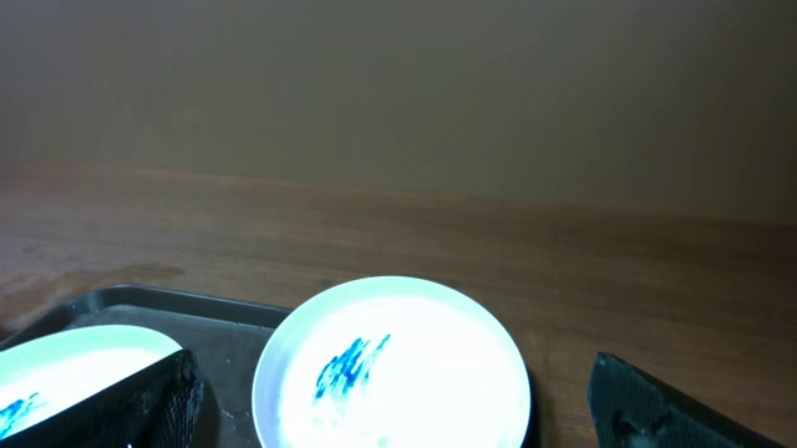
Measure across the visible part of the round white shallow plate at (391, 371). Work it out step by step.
Actual size ≈ 18.6 cm
Edges: (259, 362), (522, 362)
Size in pixels = 522 - 259 = 263 px
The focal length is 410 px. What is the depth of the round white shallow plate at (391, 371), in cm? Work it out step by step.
Distance = focal length * actual size / size in pixels = 410 * 18.6 / 263 = 29.0 cm
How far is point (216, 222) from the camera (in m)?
0.531
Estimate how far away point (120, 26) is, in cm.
57.5
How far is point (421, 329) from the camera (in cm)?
33.1
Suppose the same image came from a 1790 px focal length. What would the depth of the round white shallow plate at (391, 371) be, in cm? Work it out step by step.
Distance = focal length * actual size / size in pixels = 1790 * 18.6 / 263 = 126.6 cm
